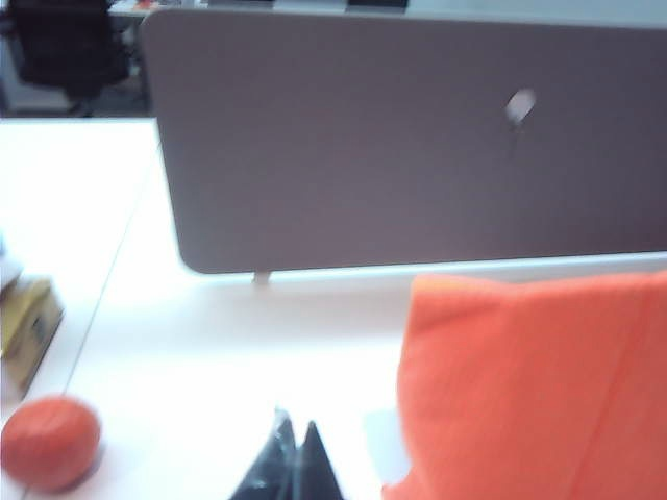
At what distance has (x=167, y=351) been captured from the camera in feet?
1.76

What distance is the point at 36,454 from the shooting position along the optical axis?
14.05 inches

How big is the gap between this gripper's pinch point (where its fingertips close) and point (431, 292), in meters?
0.21

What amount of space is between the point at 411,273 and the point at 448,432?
1.301 ft

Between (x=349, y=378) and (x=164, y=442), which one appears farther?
(x=349, y=378)

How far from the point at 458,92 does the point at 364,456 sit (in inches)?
15.44

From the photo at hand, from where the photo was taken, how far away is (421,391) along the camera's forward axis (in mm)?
315

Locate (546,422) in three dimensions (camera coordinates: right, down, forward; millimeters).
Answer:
(130, 109, 304)

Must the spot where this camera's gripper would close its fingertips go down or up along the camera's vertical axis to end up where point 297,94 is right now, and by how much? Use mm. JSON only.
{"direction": "up", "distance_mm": 204}

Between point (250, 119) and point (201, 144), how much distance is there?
0.06 meters

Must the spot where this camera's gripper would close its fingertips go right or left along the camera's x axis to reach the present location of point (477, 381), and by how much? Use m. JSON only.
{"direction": "right", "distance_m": 0.095}

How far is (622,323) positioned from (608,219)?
43.1cm

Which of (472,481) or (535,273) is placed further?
(535,273)

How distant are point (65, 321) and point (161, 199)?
13.44 inches

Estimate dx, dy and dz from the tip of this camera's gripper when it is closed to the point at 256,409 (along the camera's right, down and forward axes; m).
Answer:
(-0.076, 0.121, 0.379)

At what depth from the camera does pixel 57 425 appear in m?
0.37

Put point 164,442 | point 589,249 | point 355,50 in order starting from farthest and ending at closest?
point 589,249
point 355,50
point 164,442

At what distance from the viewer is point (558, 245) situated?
680mm

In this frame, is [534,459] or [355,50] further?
[355,50]

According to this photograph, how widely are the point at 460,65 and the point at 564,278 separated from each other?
1.187 feet

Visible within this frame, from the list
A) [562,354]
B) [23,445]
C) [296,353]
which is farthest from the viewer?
[296,353]

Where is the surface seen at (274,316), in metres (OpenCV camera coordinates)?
(-0.086, 0.083, 0.600)

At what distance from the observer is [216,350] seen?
1.780 ft

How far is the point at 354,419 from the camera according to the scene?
1.546 ft

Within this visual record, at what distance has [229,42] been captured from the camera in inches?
18.10

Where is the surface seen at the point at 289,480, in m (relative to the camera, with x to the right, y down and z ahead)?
(-0.010, 0.043, 0.088)

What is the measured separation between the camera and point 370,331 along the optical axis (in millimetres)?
584
